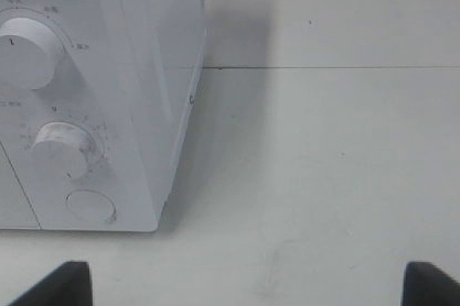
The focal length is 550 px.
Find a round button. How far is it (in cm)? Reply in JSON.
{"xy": [89, 205], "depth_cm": 40.7}
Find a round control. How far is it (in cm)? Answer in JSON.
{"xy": [25, 51], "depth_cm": 29.8}
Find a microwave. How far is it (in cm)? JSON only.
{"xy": [51, 29], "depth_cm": 30.5}
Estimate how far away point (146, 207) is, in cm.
40.6
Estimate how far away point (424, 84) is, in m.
0.578
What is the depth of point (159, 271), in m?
0.417
